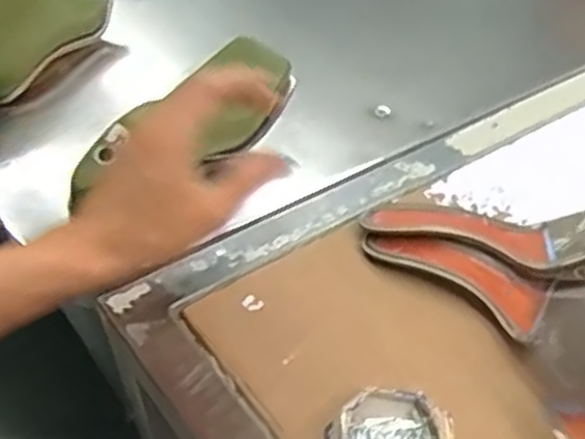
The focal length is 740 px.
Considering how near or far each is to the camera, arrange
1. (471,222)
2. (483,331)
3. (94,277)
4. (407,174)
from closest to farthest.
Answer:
(94,277) < (483,331) < (471,222) < (407,174)

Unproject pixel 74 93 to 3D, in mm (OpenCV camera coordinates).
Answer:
(-219, -128, 807)

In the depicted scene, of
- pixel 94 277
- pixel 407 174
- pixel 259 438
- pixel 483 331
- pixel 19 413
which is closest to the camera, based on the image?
pixel 94 277

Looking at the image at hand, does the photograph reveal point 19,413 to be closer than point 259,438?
No

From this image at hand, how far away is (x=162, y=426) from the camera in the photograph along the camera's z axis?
0.666 meters

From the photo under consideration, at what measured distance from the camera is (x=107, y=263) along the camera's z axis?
1.384ft

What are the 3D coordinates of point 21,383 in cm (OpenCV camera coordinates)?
(-28.8, 17.9, 84.7)

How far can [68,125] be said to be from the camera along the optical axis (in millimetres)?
803

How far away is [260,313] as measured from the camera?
1.825 ft

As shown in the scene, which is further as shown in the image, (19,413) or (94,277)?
(19,413)

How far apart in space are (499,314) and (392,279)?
0.091m

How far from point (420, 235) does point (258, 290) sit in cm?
13.6

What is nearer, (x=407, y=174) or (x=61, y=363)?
(x=407, y=174)

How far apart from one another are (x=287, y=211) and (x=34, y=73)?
0.301 m

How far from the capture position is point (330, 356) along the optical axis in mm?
526

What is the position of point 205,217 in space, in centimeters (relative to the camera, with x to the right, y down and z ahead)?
(-4.8, -0.1, 44.0)

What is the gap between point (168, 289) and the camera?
580mm

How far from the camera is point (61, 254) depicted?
1.358ft

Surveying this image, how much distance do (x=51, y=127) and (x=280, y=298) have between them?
1.148 feet

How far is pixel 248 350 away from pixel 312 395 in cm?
6.0

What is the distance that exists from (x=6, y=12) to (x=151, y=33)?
172 mm

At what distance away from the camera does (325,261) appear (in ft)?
1.966

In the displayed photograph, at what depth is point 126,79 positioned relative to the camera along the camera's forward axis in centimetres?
84.2
